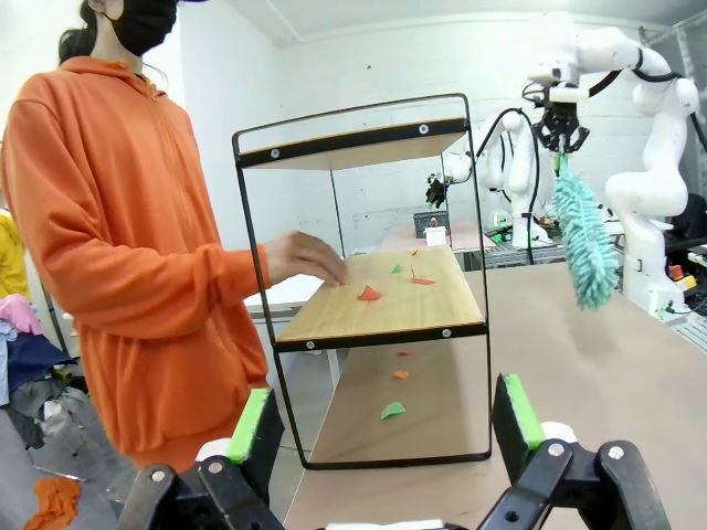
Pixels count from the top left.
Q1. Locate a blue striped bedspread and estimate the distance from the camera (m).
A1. This photo doesn't show any blue striped bedspread.

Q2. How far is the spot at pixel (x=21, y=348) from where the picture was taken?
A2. ~1.03 m

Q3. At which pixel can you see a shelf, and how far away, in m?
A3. (x=377, y=319), 0.39 m

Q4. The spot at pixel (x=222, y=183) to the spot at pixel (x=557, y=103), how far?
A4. ~1.98 m

